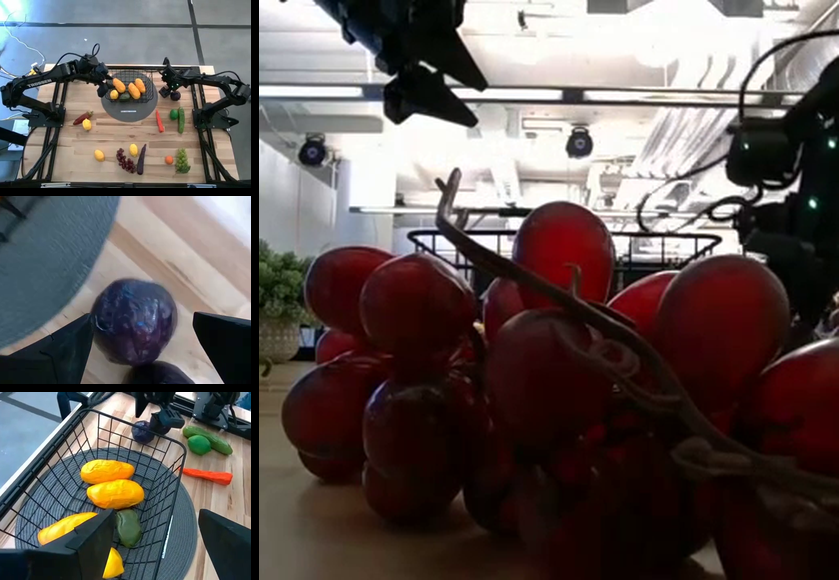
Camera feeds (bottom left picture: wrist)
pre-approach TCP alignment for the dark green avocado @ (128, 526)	Left: 0.041 meters; down: 0.117 meters.
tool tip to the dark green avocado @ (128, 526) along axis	0.169 meters.
